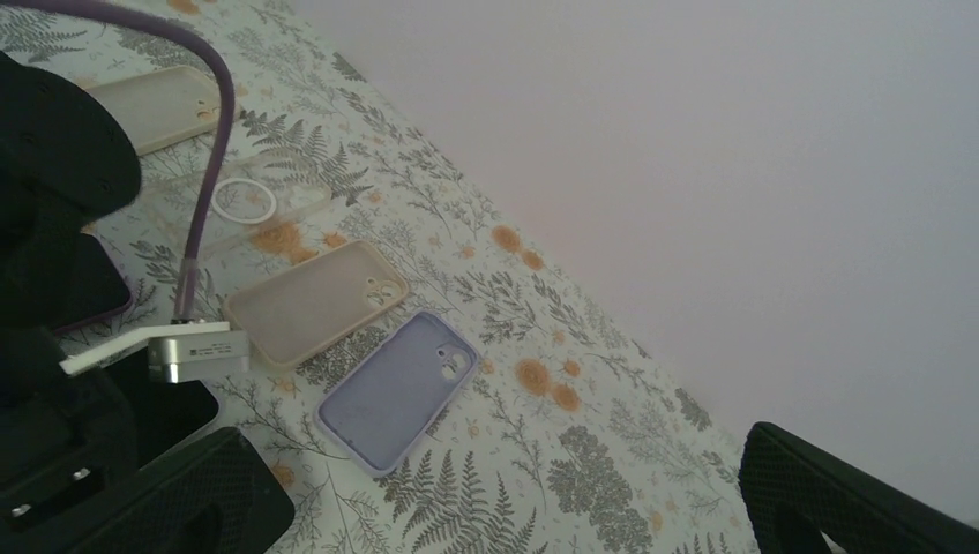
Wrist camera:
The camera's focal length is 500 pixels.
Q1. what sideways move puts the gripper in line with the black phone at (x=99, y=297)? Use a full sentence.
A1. Seen from the wrist camera, the black phone at (x=99, y=297) is offset from the fingertips by 281 mm left.

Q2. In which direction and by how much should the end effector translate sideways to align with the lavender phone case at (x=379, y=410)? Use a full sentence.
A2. The TCP must translate sideways to align with the lavender phone case at (x=379, y=410), by 99 mm left.

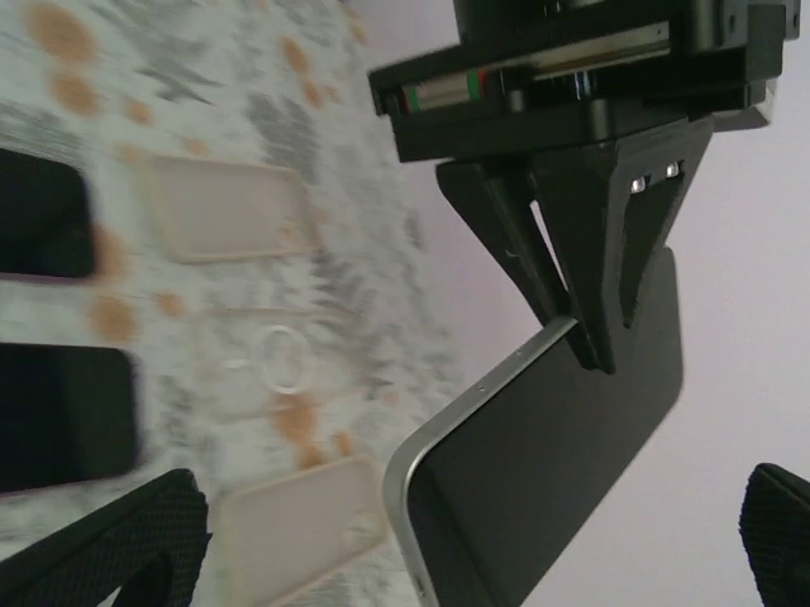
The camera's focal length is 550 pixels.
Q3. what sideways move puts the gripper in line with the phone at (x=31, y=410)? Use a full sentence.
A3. Seen from the wrist camera, the phone at (x=31, y=410) is offset from the fingertips by 219 mm left.

